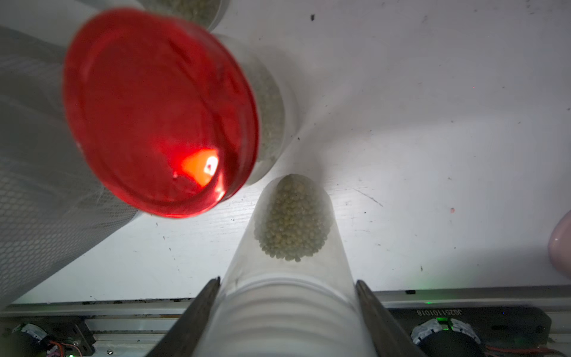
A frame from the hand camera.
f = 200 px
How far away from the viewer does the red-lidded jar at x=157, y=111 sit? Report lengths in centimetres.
6.3 centimetres
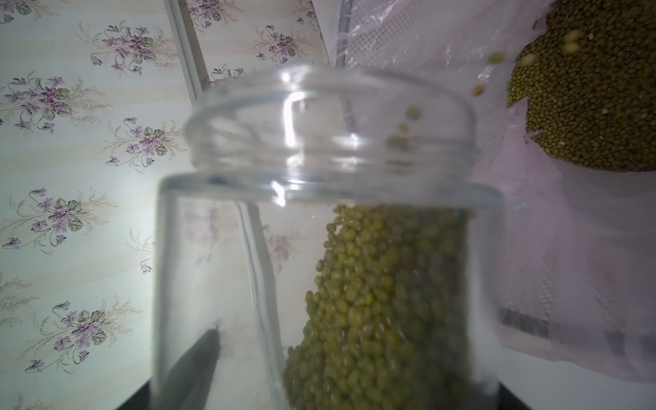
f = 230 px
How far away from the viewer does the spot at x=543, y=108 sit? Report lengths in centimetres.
25.5 centimetres
